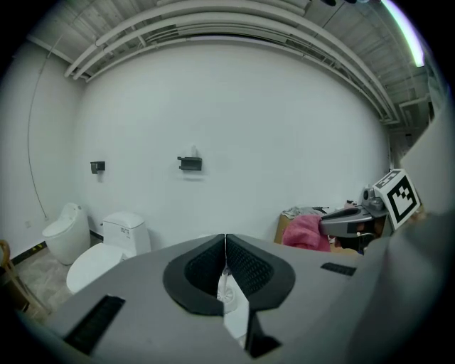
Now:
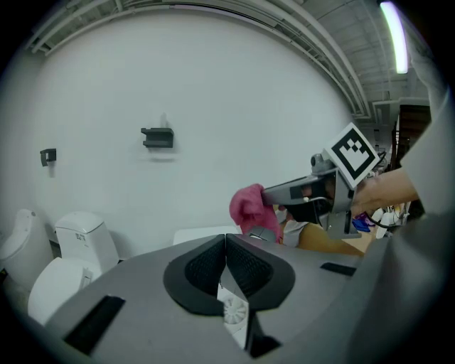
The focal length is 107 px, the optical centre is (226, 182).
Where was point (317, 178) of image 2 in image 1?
moved
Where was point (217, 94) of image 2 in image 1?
[236, 125]
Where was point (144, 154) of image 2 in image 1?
[179, 174]
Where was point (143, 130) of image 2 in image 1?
[179, 158]
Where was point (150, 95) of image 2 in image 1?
[182, 128]
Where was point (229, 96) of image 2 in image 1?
[246, 125]
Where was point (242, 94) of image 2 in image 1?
[257, 122]
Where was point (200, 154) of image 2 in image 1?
[223, 176]
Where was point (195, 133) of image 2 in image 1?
[219, 159]
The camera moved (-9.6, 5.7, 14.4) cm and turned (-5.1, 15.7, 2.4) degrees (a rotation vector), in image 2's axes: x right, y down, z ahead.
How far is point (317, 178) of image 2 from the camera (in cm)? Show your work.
Match in image 1: it moved, so can't triangulate
Depth ≈ 13.2 cm
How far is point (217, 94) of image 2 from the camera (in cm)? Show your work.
Match in image 1: (236, 125)
Lens distortion: too large to triangulate
Depth ≈ 59.1 cm
